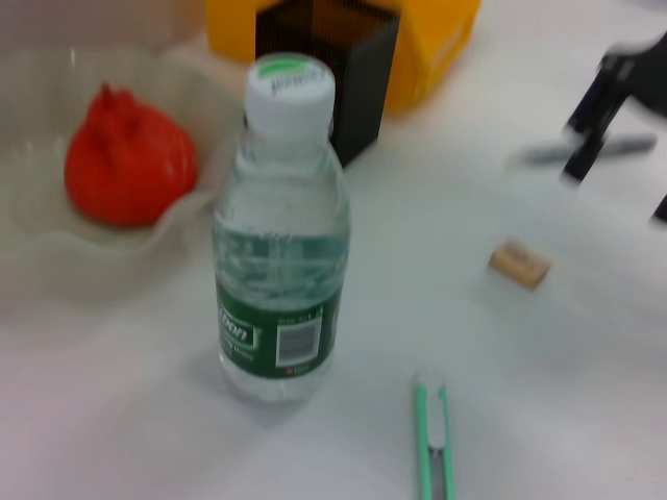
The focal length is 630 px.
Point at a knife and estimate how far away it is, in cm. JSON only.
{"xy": [433, 439], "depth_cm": 31.4}
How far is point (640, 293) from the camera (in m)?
0.398
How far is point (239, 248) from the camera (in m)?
0.246
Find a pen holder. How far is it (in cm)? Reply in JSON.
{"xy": [344, 63], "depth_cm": 39.3}
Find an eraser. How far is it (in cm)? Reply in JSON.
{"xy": [520, 264], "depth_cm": 39.7}
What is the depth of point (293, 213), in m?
0.236
